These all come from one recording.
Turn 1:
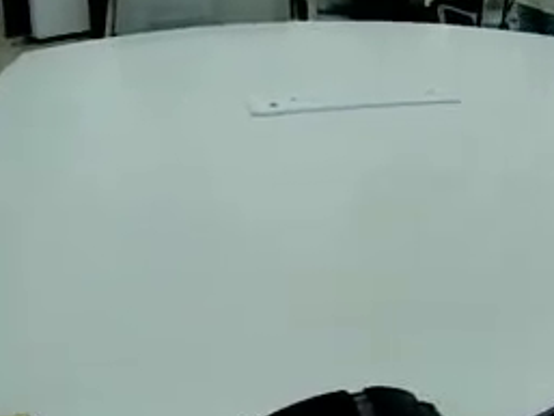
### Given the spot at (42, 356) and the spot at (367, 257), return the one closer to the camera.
the spot at (42, 356)

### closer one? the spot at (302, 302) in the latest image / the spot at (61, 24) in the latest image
the spot at (302, 302) in the latest image

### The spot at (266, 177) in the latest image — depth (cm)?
approx. 40.3 centimetres

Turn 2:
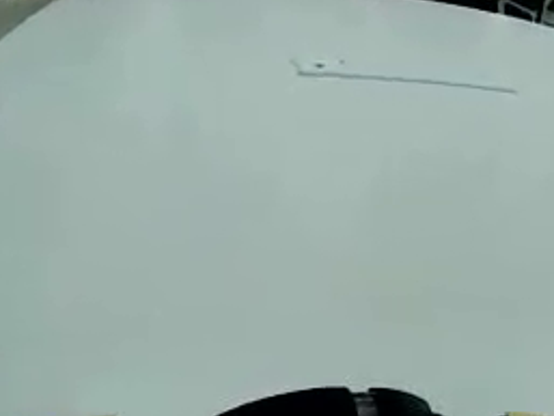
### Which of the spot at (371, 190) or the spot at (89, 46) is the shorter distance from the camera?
the spot at (371, 190)

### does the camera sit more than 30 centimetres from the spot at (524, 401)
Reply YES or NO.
NO

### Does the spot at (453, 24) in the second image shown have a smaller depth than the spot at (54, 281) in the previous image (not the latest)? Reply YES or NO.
NO

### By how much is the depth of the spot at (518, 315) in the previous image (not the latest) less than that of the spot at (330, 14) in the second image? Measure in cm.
46.7 centimetres

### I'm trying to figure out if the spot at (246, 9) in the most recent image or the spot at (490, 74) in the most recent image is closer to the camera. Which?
the spot at (490, 74) in the most recent image

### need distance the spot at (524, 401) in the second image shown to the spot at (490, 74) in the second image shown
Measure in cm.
approx. 48.7 centimetres

